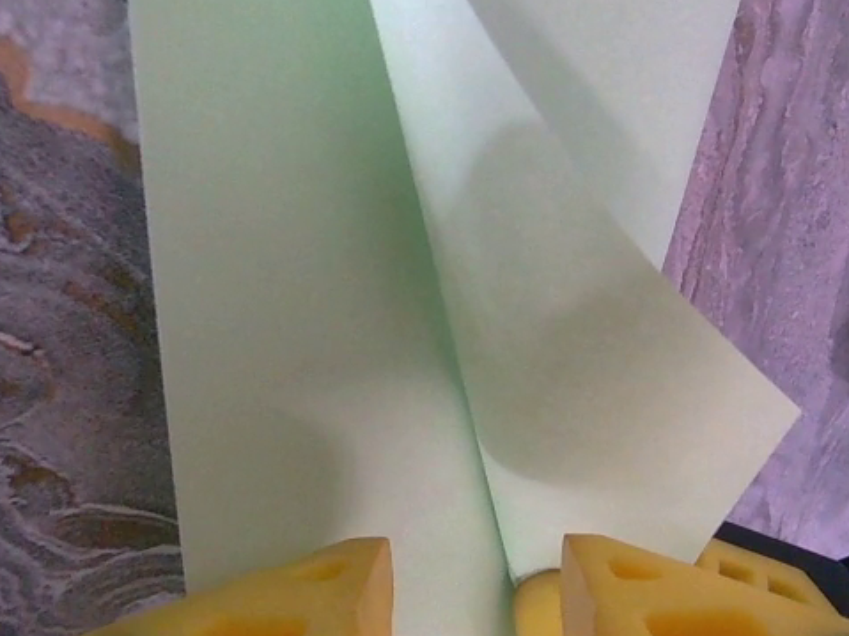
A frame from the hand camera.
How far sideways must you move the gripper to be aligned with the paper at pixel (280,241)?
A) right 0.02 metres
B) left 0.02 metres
B
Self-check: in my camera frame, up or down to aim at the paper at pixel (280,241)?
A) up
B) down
A
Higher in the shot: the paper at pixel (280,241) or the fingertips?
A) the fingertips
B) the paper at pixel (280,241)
B
